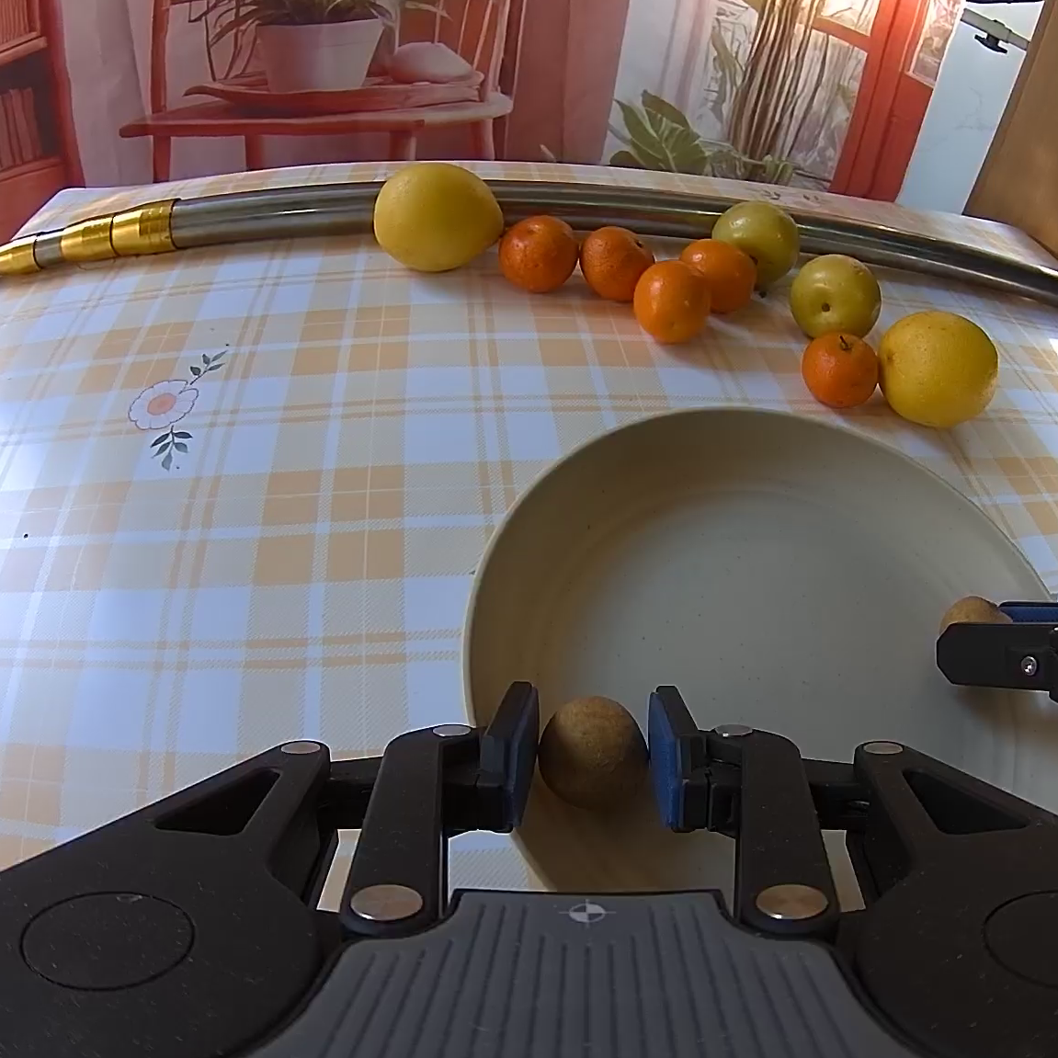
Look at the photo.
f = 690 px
Q: For this photo, is the cream plate at column 777, row 568 or the small brown round fruit at column 593, row 751 closer to the camera? Answer in a sentence.
A: The small brown round fruit is in front.
Q: Planning a pinch grasp: is the small brown round fruit at column 593, row 751 narrower than the 1 cm finger gap? (Y/N)
A: N
Q: Say the depth of the green fruit at column 833, row 295. Tell me briefly.
A: Somewhere near 30.0 cm.
